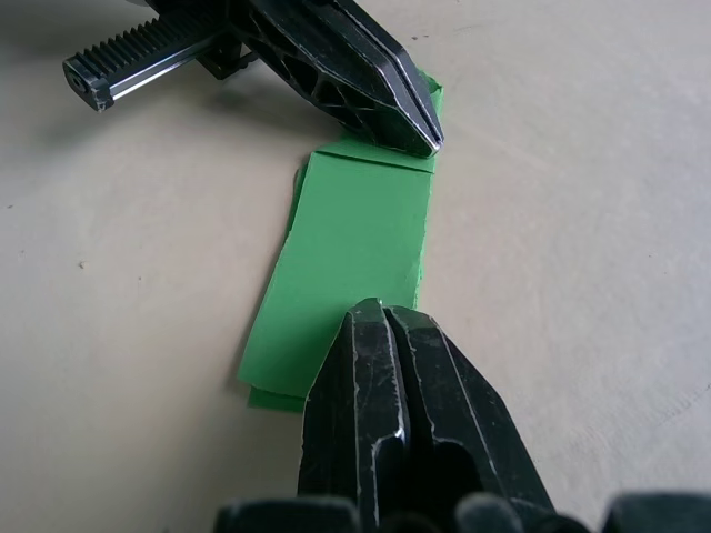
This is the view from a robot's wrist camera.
How far back from the lens is point column 622, row 58? Measure in inches. 6.6 inches.
Please tell me the depth of point column 696, row 130 as seen from the camera. Measure in inches. 5.8 inches.
Point column 267, row 333 closer than 2 inches to the lens? No.
how far apart point column 569, row 463 and point column 213, row 325
Measure in inches. 3.4 inches.
which one is more distant point column 391, row 42 or point column 569, row 463 Point column 391, row 42.
Estimate how far from the lens point column 213, row 325 is. Measure in inches. 4.3 inches.
